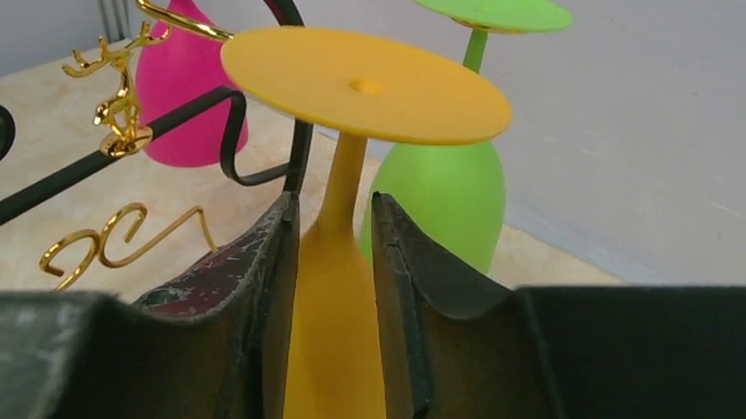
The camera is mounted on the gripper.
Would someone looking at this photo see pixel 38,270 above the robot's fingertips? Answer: no
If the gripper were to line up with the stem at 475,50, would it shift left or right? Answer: right
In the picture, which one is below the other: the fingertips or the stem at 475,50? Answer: the fingertips
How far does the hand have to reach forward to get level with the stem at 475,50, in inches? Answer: roughly 3.8 in
